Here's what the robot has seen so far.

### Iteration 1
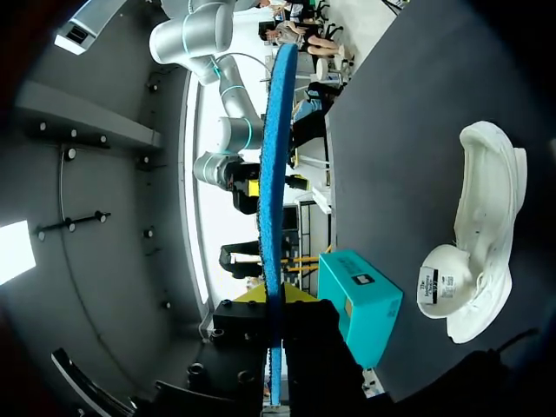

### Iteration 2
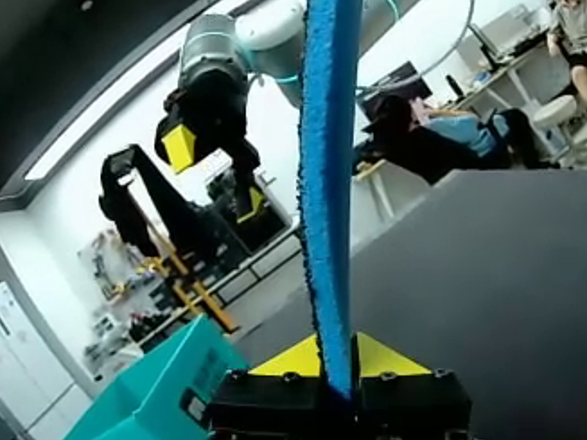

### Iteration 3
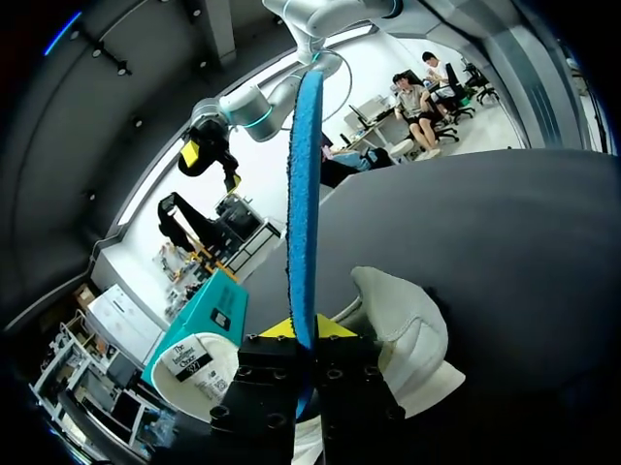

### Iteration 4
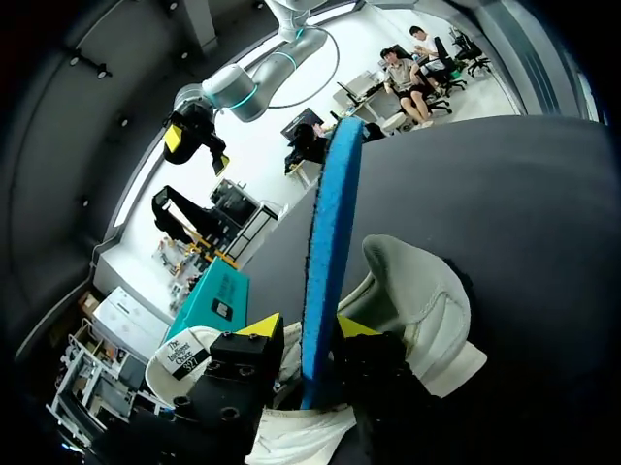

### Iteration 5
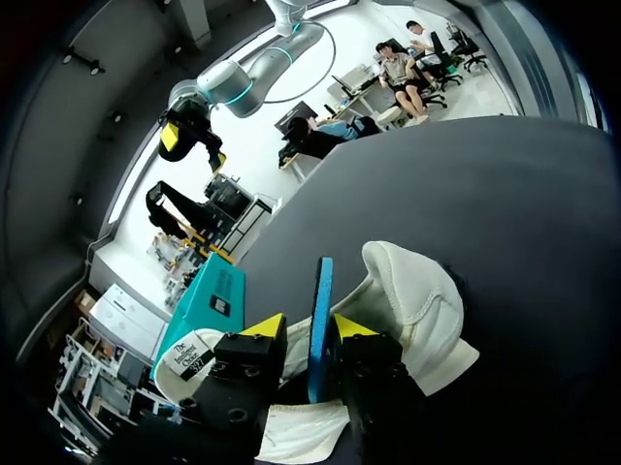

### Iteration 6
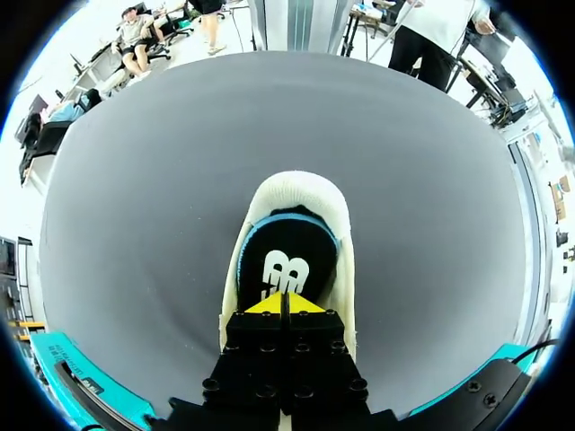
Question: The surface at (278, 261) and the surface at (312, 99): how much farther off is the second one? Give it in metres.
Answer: 0.13 metres

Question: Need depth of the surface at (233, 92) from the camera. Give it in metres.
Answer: 0.24 metres

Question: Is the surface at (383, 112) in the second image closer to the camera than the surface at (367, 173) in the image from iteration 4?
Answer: no

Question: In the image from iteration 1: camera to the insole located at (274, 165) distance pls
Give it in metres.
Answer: 0.06 metres

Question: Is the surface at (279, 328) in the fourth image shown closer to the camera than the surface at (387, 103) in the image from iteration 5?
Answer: yes

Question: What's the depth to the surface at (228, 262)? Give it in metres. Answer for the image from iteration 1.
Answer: 2.37 metres

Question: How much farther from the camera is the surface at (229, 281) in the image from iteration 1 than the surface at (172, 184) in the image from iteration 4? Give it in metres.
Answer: 0.72 metres

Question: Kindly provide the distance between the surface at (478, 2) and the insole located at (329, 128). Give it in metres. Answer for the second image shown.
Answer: 3.85 metres

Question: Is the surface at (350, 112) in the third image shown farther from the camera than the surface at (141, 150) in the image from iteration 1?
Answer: yes

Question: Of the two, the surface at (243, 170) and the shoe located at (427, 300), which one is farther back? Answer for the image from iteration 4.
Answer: the surface at (243, 170)

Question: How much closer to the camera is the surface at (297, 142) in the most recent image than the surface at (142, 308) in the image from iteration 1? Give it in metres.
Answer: 1.86 metres

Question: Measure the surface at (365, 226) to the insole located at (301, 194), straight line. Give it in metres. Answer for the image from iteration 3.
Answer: 0.40 metres

